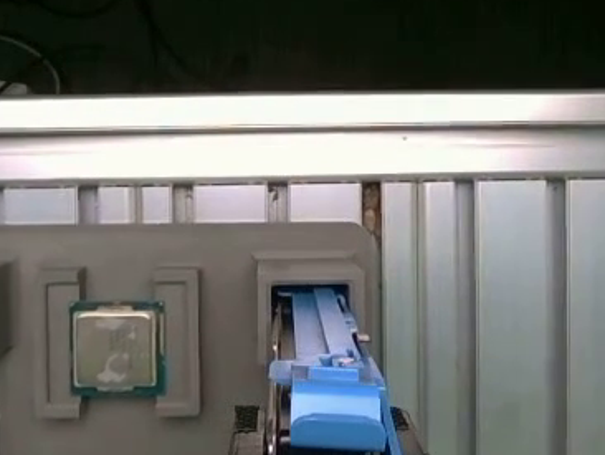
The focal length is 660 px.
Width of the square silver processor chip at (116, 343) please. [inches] Approximately 1.3 inches.
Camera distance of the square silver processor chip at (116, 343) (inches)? 10.1 inches from the camera.
